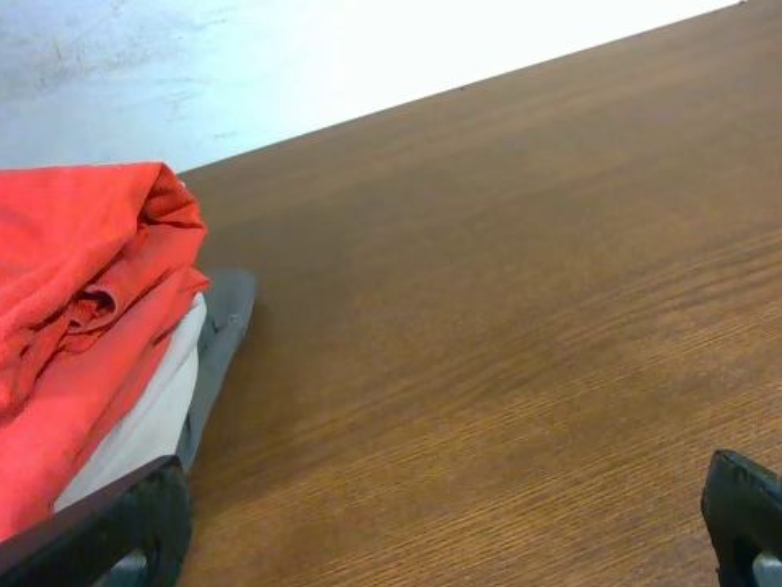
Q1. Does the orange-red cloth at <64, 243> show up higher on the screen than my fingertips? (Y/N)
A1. Y

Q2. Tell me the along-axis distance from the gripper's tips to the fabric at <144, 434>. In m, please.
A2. 0.119 m

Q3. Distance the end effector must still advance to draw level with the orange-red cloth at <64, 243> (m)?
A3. 0.147 m

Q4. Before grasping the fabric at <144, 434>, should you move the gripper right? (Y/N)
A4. N

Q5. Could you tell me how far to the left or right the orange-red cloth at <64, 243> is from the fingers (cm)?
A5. 17.2 cm to the left

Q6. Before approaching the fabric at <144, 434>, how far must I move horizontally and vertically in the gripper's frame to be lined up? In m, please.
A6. 0.142 m to the left / 0.093 m down

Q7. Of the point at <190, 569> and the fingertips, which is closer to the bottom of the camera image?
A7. the point at <190, 569>

